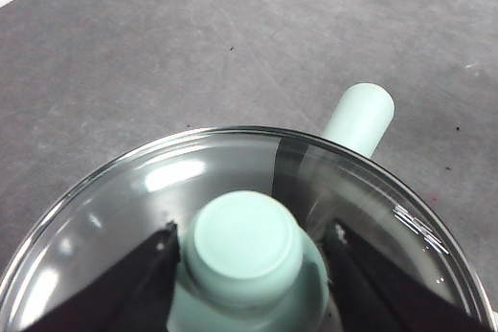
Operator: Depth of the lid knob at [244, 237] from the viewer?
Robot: approximately 0.11 m
